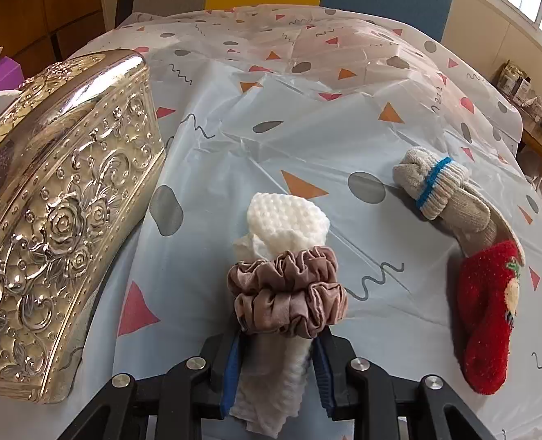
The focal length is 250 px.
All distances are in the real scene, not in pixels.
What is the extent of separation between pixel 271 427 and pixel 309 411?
21 mm

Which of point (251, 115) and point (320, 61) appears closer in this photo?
point (251, 115)

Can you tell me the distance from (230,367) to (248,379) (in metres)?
0.03

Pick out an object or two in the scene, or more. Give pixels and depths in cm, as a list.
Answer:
- scrunchie [287,291]: 9.6 cm
- white cloth [283,225]: 11.9 cm

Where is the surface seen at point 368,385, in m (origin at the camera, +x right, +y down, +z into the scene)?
(0.031, 0.051, 0.062)

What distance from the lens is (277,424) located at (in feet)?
0.28

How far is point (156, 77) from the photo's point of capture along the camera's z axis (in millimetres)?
274

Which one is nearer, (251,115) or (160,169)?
(160,169)

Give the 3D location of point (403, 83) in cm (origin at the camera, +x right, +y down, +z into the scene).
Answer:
(14.7, -16.0, 22.6)

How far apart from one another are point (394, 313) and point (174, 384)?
12.3 centimetres

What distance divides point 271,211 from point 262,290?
0.04m

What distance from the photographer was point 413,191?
164 millimetres

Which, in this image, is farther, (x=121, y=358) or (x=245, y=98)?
(x=245, y=98)

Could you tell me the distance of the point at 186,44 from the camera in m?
0.39

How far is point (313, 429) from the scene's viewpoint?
8.8 cm

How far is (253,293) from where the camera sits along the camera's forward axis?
9.9cm

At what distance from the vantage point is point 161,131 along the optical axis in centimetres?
20.4

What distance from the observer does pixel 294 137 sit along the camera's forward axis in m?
0.20
